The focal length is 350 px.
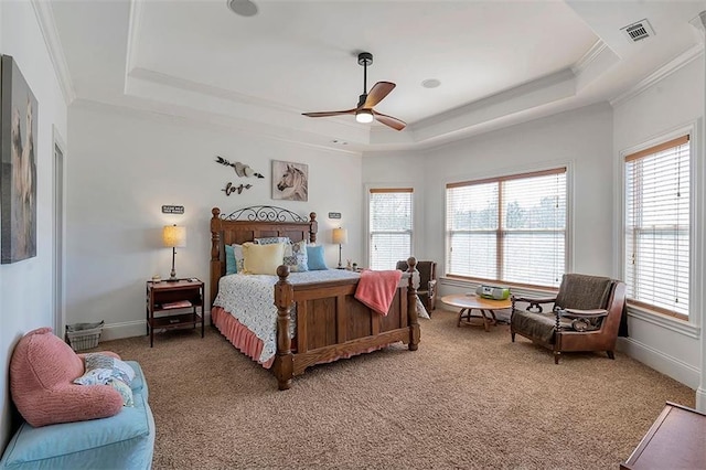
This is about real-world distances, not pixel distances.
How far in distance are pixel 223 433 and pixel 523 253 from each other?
4344 mm

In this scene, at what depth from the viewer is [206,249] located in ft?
15.5

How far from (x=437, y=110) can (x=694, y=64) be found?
105 inches

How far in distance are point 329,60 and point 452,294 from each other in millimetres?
4029

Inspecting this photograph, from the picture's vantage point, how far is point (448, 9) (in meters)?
2.69

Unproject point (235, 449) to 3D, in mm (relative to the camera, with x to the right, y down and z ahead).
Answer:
(-704, 1286, 2088)

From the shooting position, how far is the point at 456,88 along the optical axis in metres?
4.21

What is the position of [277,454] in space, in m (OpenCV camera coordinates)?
(-0.44, 1.29, 2.05)

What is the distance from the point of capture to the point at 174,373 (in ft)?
10.4

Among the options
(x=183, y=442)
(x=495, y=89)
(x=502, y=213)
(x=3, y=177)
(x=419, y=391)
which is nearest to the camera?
(x=3, y=177)

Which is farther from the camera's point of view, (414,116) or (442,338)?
(414,116)

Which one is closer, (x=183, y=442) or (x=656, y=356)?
(x=183, y=442)

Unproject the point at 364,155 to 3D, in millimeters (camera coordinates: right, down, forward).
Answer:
(209, -1444, 6289)

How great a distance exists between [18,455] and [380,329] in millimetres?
2776

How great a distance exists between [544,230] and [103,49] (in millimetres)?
5169

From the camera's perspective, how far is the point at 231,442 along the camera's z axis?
2.15 m

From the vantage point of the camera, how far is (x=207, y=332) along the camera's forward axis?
14.6 feet

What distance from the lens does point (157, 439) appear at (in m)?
2.18

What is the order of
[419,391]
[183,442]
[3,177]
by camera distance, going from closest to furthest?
[3,177], [183,442], [419,391]

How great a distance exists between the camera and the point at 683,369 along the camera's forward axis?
300 cm

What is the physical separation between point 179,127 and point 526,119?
456cm

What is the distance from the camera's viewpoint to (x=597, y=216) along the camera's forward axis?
4.14 m

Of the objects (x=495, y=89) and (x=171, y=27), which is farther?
(x=495, y=89)
